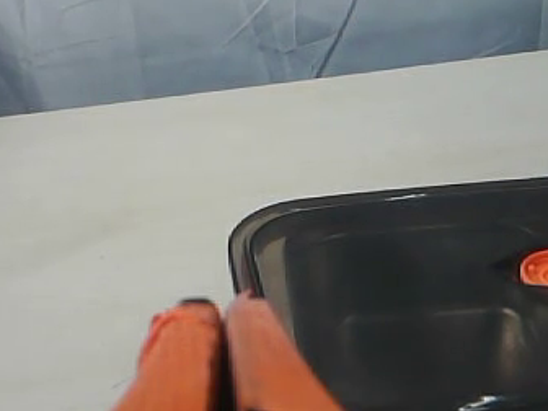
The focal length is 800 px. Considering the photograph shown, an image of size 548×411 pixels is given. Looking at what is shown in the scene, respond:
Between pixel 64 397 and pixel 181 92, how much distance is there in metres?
0.445

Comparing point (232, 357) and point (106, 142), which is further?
point (106, 142)

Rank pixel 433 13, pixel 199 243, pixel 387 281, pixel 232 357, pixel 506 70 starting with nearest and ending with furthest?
1. pixel 232 357
2. pixel 387 281
3. pixel 199 243
4. pixel 506 70
5. pixel 433 13

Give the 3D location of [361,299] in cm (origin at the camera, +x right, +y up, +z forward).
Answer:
(4.0, -4.3, 37.6)

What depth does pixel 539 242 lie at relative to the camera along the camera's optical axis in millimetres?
394

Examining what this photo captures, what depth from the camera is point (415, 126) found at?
2.051ft

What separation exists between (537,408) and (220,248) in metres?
0.242

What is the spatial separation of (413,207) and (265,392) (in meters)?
0.325

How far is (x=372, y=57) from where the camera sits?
32.02 inches

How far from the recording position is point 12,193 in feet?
1.853

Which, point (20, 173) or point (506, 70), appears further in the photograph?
point (506, 70)

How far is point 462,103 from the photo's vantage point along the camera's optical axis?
657 millimetres

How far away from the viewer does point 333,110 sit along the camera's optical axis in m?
0.657

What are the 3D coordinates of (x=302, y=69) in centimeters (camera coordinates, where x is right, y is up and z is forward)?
(2.9, 13.8, 80.8)

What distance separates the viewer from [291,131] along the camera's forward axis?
62.9 centimetres

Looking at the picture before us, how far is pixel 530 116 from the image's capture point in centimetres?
62.9

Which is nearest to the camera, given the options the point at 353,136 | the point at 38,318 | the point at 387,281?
the point at 387,281

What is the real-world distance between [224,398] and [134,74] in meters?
0.701

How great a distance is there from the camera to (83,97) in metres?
0.782

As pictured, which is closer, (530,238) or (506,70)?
(530,238)

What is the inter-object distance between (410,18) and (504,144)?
246 millimetres

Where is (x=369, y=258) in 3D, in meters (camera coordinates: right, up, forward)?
(0.045, -0.025, 0.390)

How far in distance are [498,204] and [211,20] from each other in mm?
429
